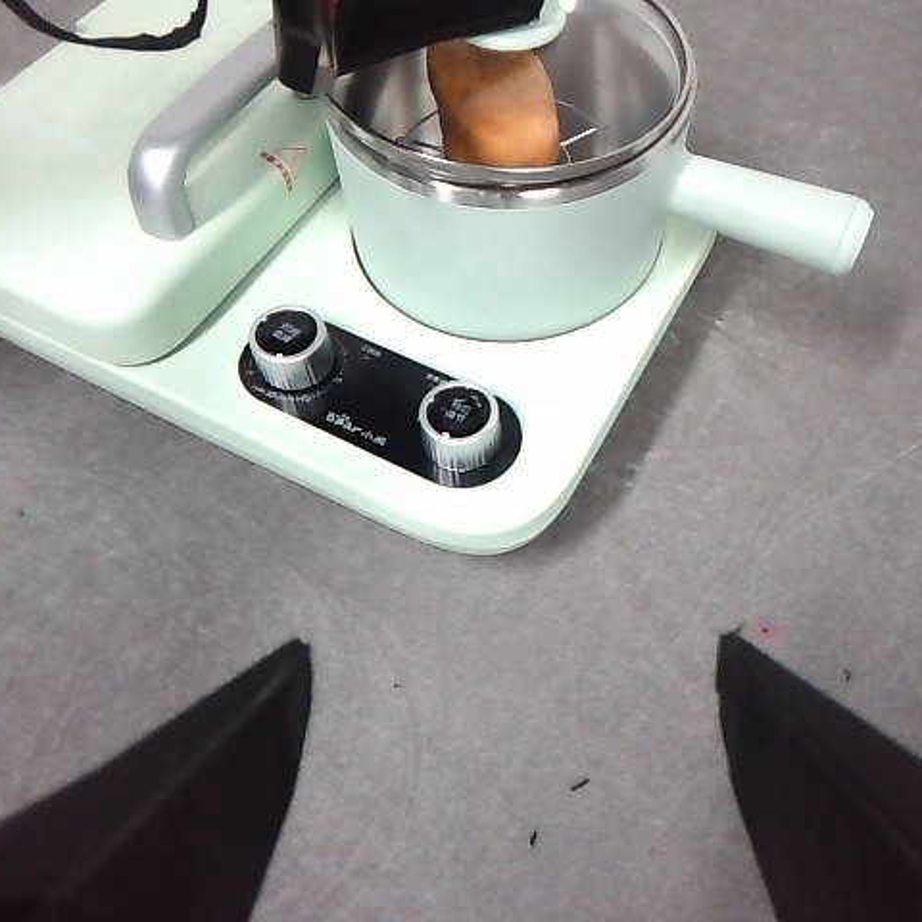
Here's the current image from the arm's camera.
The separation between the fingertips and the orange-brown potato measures 28.6 cm.
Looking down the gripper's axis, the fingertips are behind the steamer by 24.1 cm.
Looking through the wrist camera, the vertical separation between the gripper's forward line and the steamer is 3.5 cm up.
